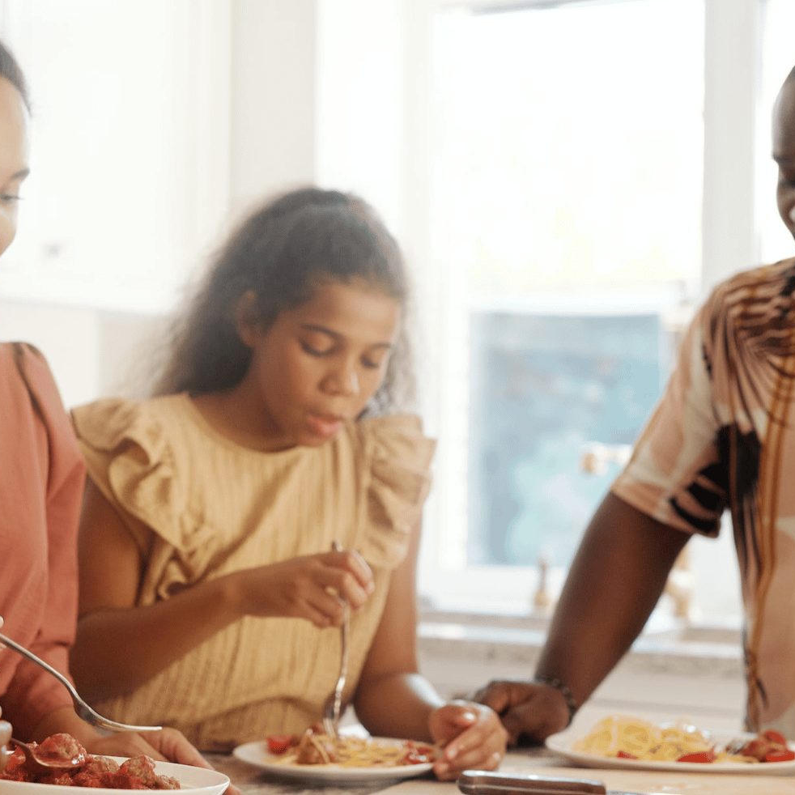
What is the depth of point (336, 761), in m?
1.363
